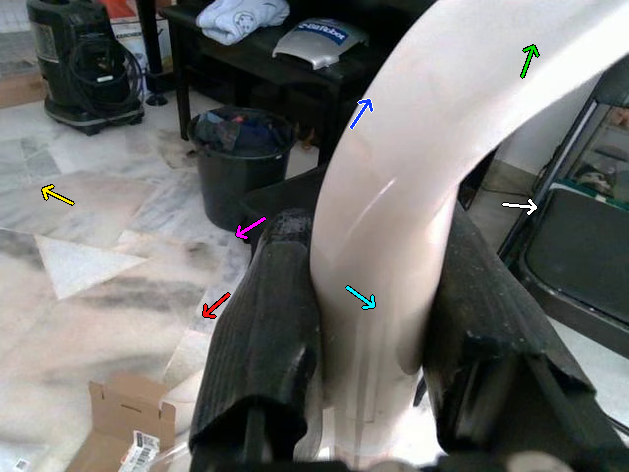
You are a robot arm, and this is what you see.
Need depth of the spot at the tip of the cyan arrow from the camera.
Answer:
61 mm
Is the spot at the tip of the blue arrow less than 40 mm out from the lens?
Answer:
No
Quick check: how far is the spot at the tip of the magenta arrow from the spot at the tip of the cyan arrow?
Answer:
1048 mm
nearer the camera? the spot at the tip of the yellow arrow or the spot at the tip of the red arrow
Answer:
The spot at the tip of the red arrow
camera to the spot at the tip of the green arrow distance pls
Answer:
68 mm
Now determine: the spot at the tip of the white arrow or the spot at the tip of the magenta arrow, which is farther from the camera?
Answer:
The spot at the tip of the magenta arrow
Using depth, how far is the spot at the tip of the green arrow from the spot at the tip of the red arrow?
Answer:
892 mm
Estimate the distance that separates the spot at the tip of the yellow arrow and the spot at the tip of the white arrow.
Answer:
1250 mm
